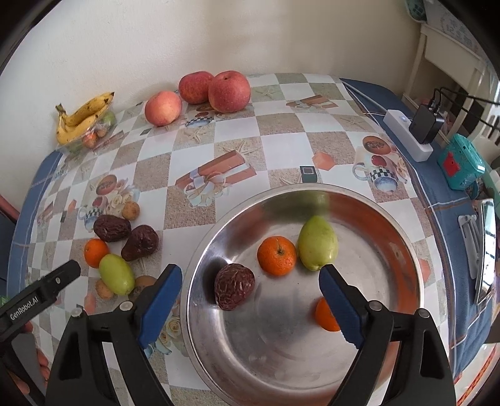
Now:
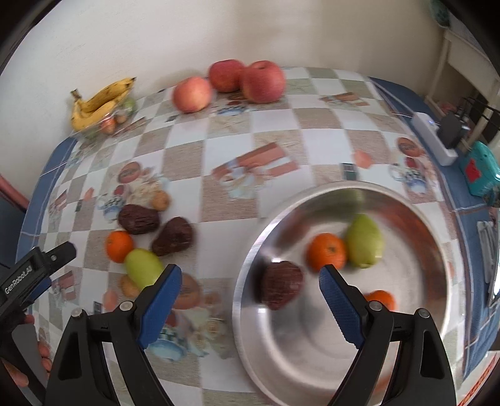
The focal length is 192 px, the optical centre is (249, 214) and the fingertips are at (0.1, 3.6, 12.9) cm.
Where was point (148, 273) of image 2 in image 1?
[117, 276]
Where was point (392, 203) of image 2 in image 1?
[351, 203]
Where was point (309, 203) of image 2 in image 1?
[259, 207]
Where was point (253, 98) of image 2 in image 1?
[218, 108]
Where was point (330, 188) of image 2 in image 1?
[281, 191]
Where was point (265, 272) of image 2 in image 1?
[216, 275]
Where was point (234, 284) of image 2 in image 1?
[189, 286]
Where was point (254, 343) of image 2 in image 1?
[208, 343]
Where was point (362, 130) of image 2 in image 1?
[327, 132]
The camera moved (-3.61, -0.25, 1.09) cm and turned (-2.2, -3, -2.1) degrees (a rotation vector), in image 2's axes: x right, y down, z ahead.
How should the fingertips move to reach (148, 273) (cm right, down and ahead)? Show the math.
Match in image 1: (117, 276)
Lens distortion: too large to triangulate
Depth ≈ 15.7 cm
Right of the camera ≈ -9.5 cm
Down from the camera ≈ 5.5 cm
From the fingertips = (right, down, depth) − fingertips = (-9.5, 5.5, 15.7) − (0.1, 3.6, 12.9) = (-9.6, 1.9, 2.8) cm
Between the fingers? no
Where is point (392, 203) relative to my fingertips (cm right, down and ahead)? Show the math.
Match in image 1: (351, 203)
Lens distortion: too large to triangulate
Depth ≈ 16.0 cm
Right of the camera ≈ 15.0 cm
Down from the camera ≈ -1.2 cm
From the fingertips = (right, down, depth) − fingertips = (15.0, -1.2, 16.0) − (0.1, 3.6, 12.9) = (14.9, -4.8, 3.1) cm
Between the fingers? no
